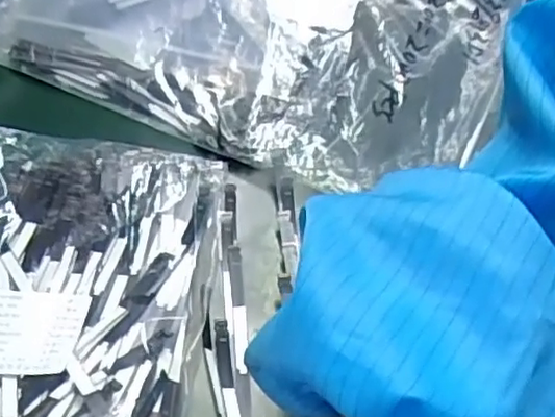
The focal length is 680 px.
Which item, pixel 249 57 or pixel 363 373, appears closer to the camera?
pixel 363 373

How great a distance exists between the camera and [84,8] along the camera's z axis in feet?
1.50

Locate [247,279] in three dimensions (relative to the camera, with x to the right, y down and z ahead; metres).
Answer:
(-0.016, 0.038, 0.353)

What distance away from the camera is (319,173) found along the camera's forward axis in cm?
40.0

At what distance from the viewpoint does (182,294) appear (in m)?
0.34

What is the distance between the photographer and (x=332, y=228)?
231 millimetres

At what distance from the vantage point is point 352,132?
0.41 metres

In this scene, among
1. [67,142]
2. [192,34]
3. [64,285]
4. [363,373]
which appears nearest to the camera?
[363,373]

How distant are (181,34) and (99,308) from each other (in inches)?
7.84

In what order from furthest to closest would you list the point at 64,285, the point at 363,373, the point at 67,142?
the point at 67,142, the point at 64,285, the point at 363,373

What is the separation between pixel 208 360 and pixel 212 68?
0.655ft

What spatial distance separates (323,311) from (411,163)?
23.0 cm

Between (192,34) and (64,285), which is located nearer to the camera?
(64,285)

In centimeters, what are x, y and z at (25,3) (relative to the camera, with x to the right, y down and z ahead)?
(-17.1, -13.7, 46.3)

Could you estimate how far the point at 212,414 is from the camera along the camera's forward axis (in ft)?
0.99

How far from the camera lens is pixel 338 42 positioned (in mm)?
425

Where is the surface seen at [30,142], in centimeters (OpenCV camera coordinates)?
(-14.6, -3.9, 39.7)

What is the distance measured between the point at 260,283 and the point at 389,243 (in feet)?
0.46

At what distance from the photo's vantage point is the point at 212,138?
0.41 meters

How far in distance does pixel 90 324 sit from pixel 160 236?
0.07m

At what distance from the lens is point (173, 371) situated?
30.4 cm

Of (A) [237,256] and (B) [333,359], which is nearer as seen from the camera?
(B) [333,359]

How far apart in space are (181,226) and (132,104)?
0.350ft
